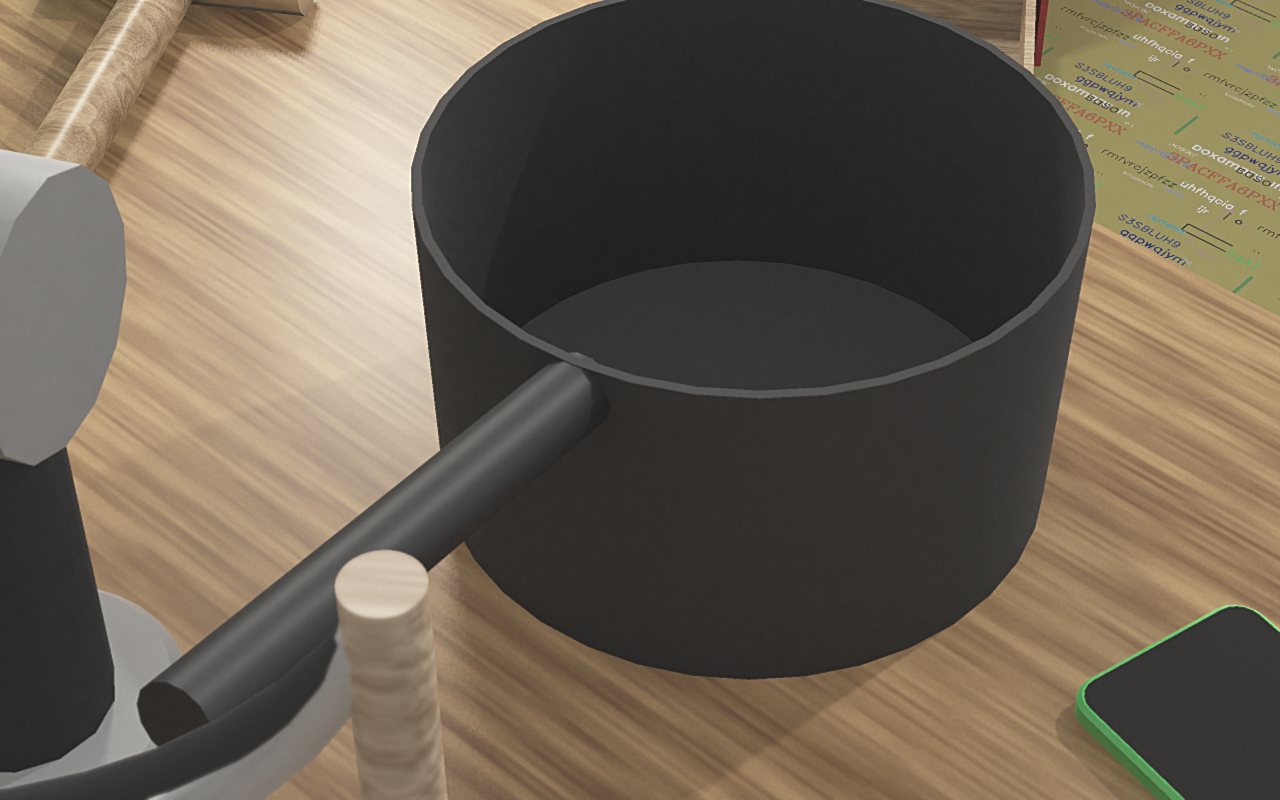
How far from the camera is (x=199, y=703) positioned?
544 millimetres

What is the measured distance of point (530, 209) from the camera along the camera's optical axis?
0.83m

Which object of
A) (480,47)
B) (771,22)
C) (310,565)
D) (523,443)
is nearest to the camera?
(310,565)

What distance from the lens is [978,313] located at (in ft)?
2.74

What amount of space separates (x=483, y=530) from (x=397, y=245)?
0.17m

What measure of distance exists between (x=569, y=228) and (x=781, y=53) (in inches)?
3.65

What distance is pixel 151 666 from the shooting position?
0.70 m

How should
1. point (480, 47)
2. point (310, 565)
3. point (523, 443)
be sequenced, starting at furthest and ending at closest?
point (480, 47)
point (523, 443)
point (310, 565)

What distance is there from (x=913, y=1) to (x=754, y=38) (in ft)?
4.65

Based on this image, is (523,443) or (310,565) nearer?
(310,565)

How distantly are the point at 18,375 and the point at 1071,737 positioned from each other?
12.74 inches

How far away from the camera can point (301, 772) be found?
2.341ft

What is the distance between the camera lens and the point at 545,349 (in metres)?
0.67

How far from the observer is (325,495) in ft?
2.62

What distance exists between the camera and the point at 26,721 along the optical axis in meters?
0.66

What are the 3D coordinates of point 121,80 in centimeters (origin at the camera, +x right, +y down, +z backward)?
(-19.3, -11.9, -93.1)

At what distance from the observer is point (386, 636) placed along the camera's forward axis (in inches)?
15.89

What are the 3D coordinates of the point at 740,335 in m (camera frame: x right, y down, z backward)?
(0.034, -0.022, -0.848)

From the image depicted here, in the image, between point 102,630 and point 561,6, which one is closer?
point 102,630

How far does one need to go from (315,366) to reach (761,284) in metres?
0.16

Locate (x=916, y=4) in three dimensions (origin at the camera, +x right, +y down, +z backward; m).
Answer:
(0.243, -0.348, -2.202)

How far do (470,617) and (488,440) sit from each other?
134mm
